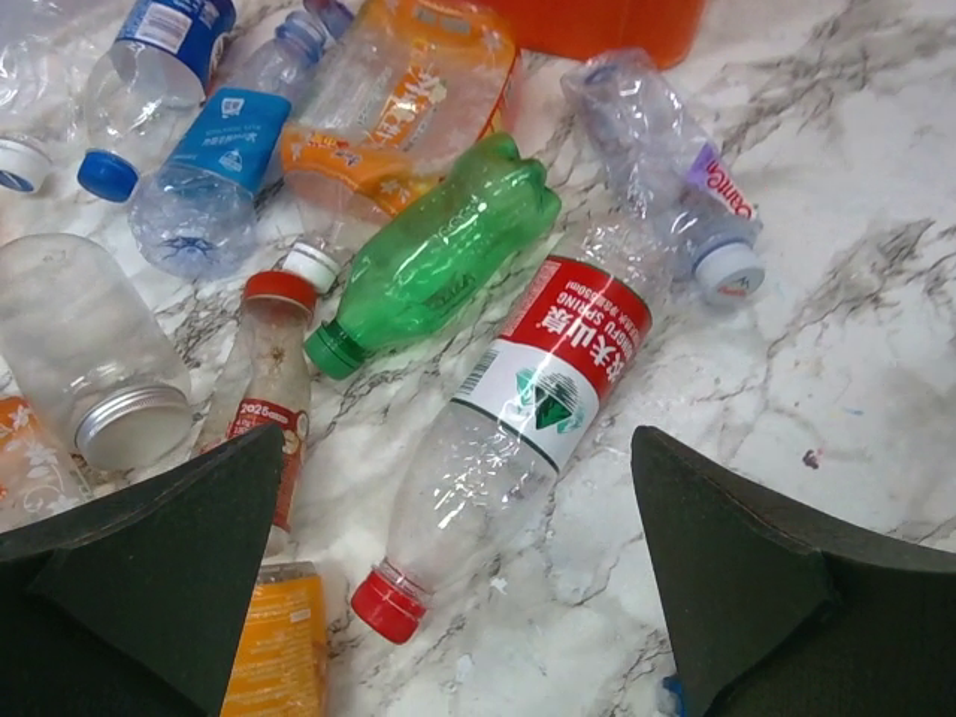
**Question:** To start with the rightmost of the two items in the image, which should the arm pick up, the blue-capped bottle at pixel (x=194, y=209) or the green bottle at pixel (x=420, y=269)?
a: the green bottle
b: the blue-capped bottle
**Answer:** a

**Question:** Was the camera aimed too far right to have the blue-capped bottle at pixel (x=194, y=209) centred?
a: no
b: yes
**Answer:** b

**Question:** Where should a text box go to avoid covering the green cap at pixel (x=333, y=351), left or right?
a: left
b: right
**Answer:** b

